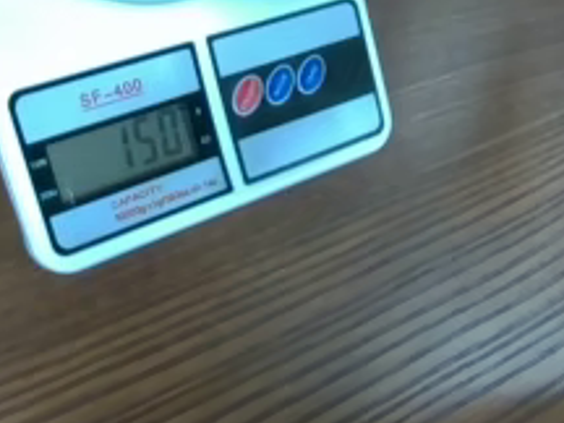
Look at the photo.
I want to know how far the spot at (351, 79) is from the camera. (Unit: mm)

331mm

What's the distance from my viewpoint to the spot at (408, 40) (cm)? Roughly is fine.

37cm

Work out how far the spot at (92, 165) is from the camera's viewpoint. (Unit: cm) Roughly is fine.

28cm

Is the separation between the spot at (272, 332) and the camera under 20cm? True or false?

false

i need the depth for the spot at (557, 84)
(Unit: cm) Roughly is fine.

41cm

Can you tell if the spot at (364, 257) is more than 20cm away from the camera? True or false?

true

